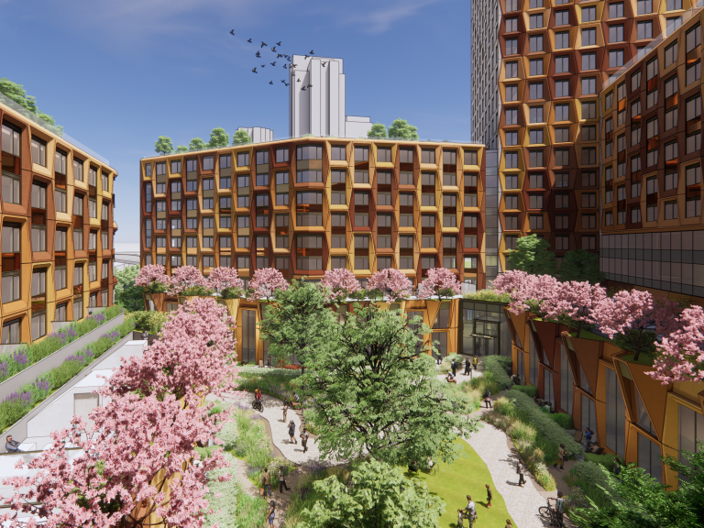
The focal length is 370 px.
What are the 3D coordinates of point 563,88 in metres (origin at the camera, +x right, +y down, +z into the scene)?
(29.39, -24.97, 57.46)

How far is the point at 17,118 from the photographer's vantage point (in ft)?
83.9

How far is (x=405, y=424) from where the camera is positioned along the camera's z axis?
24032mm

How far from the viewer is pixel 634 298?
2779cm

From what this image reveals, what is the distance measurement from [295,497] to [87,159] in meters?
39.5

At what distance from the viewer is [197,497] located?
1300cm

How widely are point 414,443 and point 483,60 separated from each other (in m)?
74.6

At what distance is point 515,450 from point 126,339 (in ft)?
121

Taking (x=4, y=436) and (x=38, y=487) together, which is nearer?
(x=38, y=487)

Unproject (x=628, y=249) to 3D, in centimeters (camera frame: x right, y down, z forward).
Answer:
(3230, -171, 4916)

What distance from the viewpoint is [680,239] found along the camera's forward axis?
39.9 metres

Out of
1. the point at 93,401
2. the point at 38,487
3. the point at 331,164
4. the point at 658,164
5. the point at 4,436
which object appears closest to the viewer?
the point at 38,487

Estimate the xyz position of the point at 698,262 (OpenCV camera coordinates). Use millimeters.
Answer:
(30218, -137, 37471)

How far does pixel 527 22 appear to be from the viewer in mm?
57159

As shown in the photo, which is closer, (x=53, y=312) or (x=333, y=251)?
(x=53, y=312)

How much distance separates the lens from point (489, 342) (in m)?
57.2

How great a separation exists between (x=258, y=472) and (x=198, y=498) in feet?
41.4

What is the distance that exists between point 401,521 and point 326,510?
289cm

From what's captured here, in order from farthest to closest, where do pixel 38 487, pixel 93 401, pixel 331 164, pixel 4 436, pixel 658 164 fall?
pixel 331 164, pixel 658 164, pixel 93 401, pixel 4 436, pixel 38 487

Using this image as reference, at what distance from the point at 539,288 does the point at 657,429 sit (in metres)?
16.1

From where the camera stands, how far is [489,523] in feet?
73.4

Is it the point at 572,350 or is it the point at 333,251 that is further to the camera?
the point at 333,251

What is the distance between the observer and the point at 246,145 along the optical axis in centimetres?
5499
